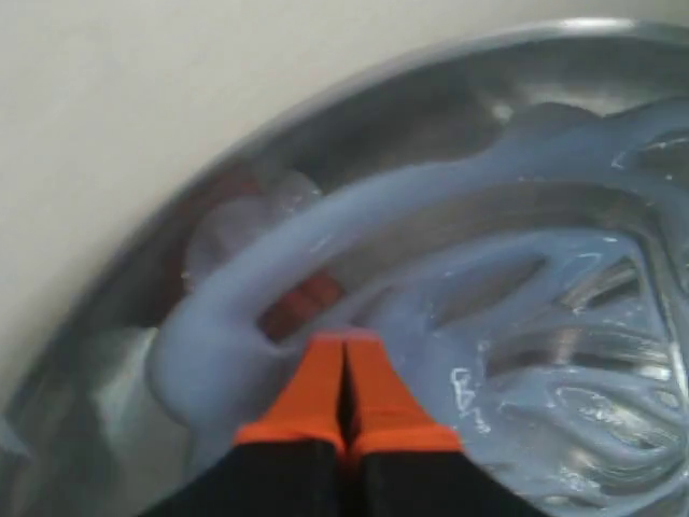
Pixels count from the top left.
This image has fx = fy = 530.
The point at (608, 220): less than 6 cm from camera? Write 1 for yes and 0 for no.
0
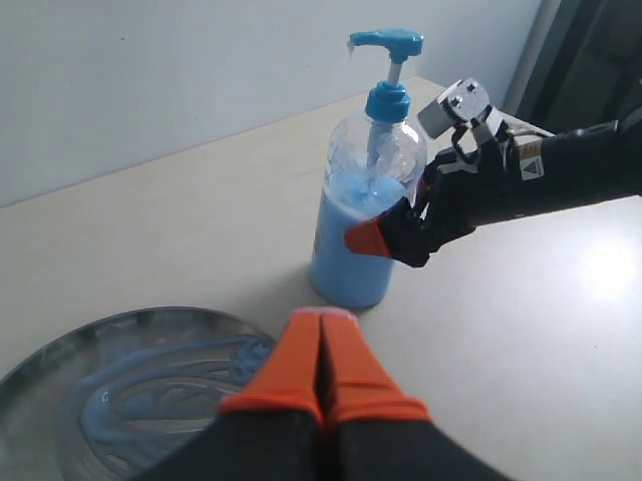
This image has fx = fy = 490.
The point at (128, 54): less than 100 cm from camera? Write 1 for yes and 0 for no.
1
